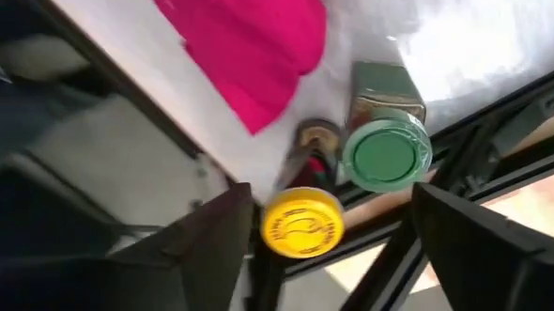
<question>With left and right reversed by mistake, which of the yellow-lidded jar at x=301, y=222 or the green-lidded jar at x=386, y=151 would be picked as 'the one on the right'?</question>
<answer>the yellow-lidded jar</answer>
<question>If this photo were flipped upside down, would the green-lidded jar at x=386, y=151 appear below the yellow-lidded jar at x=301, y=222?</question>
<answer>yes</answer>
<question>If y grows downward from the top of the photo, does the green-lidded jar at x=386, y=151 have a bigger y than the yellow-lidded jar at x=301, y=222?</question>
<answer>no</answer>
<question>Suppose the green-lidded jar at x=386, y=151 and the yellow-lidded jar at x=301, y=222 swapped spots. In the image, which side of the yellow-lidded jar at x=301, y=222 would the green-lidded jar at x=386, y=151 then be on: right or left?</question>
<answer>left</answer>
